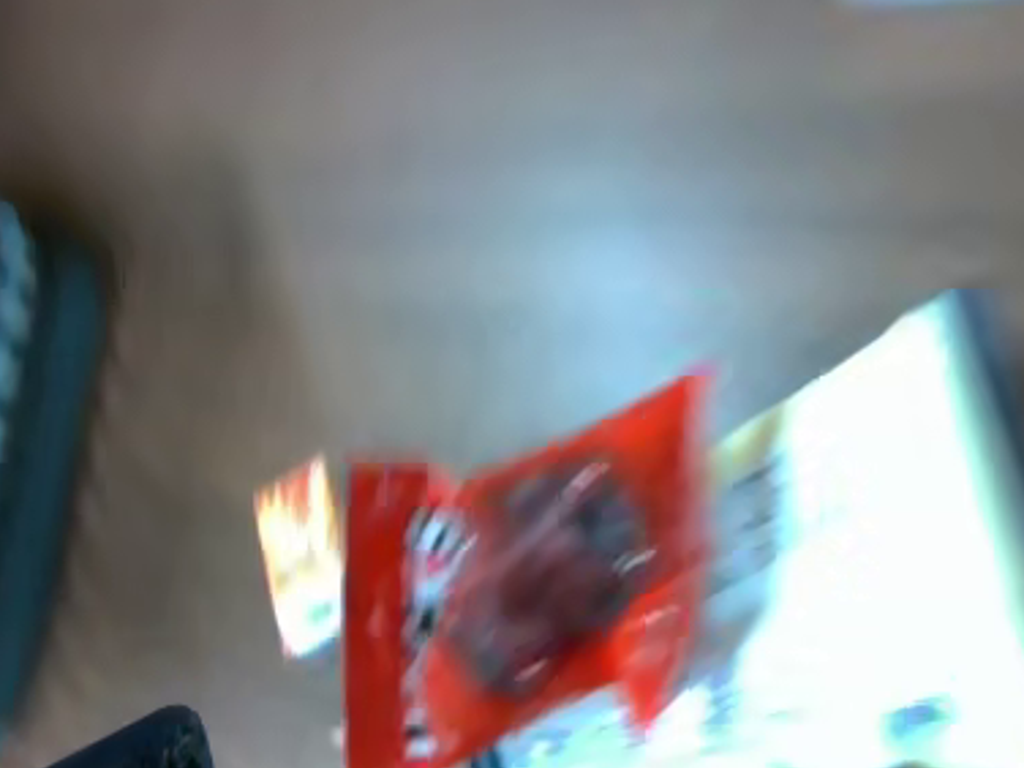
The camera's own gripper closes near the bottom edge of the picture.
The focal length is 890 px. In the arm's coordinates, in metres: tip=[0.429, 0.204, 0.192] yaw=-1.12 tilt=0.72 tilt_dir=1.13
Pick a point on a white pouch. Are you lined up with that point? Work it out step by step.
White pouch: pixel (891, 619)
Where the gripper would land, going straight down: (922, 627)
Error right in the picture ≈ -0.009 m
Error up in the picture ≈ 0.001 m
Picture right, in the arm's axes = (cos(yaw), sin(yaw)) = (cos(-1.12), sin(-1.12)) = (0.436, -0.900)
Picture up, in the arm's axes = (-sin(yaw), cos(yaw)) = (0.900, 0.436)
Move = error right × picture right + error up × picture up = -0.009 × (0.436, -0.900) + 0.001 × (0.900, 0.436) = (-0.003, 0.009) m
New position = tip + move = (0.429, 0.204) + (-0.003, 0.009) = (0.426, 0.213) m
Length of the move = √((-0.003)² + 0.009²) = 0.009 m
Lined up (within 0.02 m)? 0.009 < 0.02, so yes
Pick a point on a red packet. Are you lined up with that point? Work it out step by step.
Red packet: pixel (524, 581)
Where the gripper would land, going straight down: (922, 627)
Error right in the picture ≈ -0.111 m
Error up in the picture ≈ 0.008 m
Picture right, in the arm's axes = (cos(yaw), sin(yaw)) = (cos(-1.12), sin(-1.12)) = (0.436, -0.900)
Picture up, in the arm's axes = (-sin(yaw), cos(yaw)) = (0.900, 0.436)
Move = error right × picture right + error up × picture up = -0.111 × (0.436, -0.900) + 0.008 × (0.900, 0.436) = (-0.041, 0.103) m
New position = tip + move = (0.429, 0.204) + (-0.041, 0.103) = (0.388, 0.307) m
Length of the move = √((-0.041)² + 0.103²) = 0.111 m
Lined up (within 0.02 m)? 0.111 ≥ 0.02, so no
